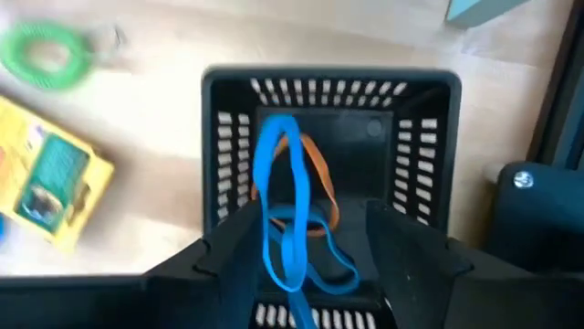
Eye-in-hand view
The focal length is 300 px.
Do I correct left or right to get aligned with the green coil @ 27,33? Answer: left
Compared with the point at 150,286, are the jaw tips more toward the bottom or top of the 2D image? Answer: top
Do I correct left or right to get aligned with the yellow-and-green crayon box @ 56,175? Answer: left
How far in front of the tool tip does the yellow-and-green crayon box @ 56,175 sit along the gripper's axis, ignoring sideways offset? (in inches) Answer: 3.1 in
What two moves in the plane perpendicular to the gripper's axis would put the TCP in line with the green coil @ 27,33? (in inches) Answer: 7.1 in left, then 2.6 in up
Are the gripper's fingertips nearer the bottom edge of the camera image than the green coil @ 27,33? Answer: yes
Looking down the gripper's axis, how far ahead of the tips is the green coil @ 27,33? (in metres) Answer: 0.111 m
